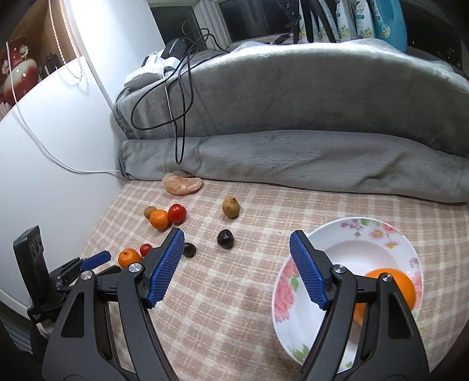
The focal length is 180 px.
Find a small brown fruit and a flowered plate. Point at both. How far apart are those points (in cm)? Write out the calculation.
Small brown fruit: pixel (230, 202), depth ≈ 26.4 cm
Flowered plate: pixel (362, 243), depth ≈ 16.6 cm
Difference across the image ≈ 16.3 cm
Depth difference = 26.4 − 16.6 = 9.8 cm
Distance = √(difference across the image² + depth difference²) = √(16.3² + 9.8²) = 19.0 cm
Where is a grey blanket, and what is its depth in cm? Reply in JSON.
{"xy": [318, 160], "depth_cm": 24.7}
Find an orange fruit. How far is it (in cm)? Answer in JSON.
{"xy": [158, 217], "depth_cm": 28.4}
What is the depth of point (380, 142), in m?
0.193
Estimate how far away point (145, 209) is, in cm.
31.4
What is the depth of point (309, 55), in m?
0.172
